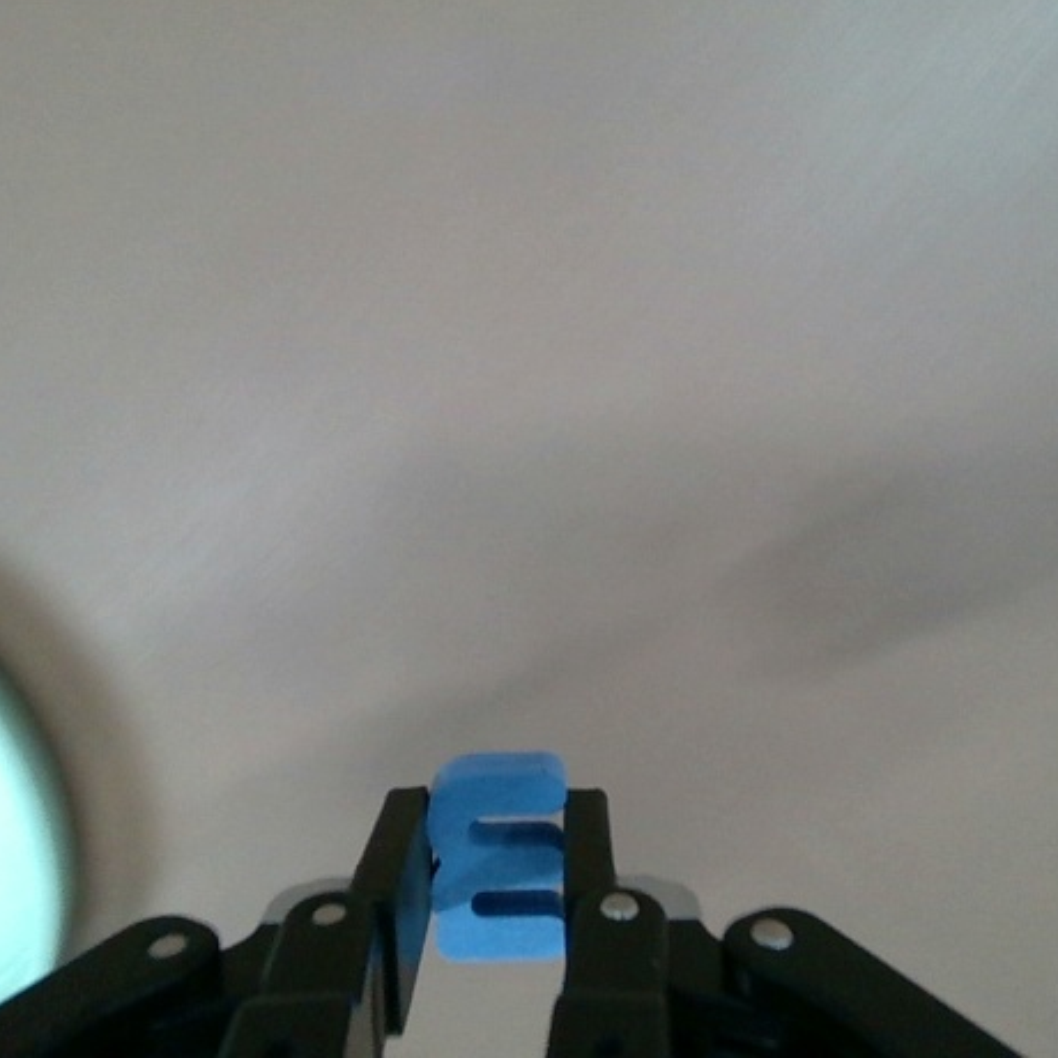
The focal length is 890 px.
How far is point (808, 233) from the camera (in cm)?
21.8
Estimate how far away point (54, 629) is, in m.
0.29
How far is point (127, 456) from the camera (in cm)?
27.0
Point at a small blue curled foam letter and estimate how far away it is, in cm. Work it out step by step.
Pixel: (495, 838)
Edges: (497, 753), (497, 960)
Span in pixels = 960 - 753 = 207 px
Real span ≈ 3.5 cm
Depth = focal length × real span / span in pixels = 890 × 3.5 / 207 = 15.0 cm
